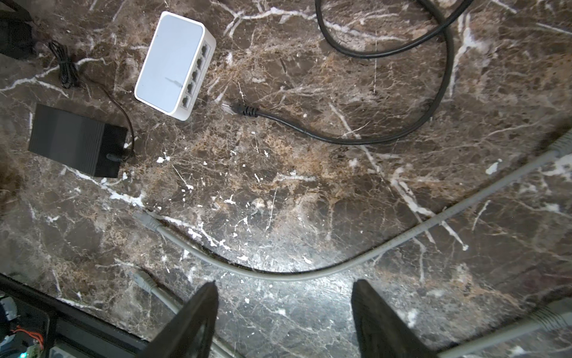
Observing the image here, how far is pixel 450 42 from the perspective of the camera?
0.17 m

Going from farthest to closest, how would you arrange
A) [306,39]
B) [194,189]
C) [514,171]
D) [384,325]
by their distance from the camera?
1. [194,189]
2. [306,39]
3. [514,171]
4. [384,325]

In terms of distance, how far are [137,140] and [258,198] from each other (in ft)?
0.62

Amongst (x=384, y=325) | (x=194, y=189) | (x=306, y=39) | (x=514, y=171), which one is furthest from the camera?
(x=194, y=189)

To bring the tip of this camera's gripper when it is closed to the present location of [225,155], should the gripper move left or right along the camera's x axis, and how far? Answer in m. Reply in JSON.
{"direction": "left", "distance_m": 0.071}

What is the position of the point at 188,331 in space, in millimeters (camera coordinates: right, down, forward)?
(-33, 49, 68)

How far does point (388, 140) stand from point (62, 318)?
1.635ft

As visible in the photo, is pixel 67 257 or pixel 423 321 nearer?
pixel 423 321

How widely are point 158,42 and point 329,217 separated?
273 millimetres

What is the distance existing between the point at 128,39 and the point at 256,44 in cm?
19.7

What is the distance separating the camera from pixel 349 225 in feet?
0.65

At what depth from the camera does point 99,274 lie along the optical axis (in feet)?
0.92

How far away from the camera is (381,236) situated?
190 millimetres

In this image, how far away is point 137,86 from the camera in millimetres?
245

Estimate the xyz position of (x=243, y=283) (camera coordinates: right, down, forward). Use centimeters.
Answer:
(-4.8, 11.2, 22.5)

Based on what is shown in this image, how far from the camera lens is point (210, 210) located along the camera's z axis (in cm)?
23.9

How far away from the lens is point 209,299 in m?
0.09

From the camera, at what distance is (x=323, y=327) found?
201 mm

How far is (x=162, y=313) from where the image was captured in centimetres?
25.3

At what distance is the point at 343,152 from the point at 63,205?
0.41 meters

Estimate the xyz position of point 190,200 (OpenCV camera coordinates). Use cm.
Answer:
(-11.7, 2.7, 24.6)

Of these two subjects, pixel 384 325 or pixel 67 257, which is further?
pixel 67 257

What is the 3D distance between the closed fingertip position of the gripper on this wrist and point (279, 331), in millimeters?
157

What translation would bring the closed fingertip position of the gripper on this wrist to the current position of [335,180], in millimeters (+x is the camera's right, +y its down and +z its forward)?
(51, -48, 109)

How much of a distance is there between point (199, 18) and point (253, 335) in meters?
0.36

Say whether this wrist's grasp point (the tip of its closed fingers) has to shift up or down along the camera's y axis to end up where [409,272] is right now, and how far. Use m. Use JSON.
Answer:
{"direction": "down", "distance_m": 0.031}

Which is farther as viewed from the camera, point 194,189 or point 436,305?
point 194,189
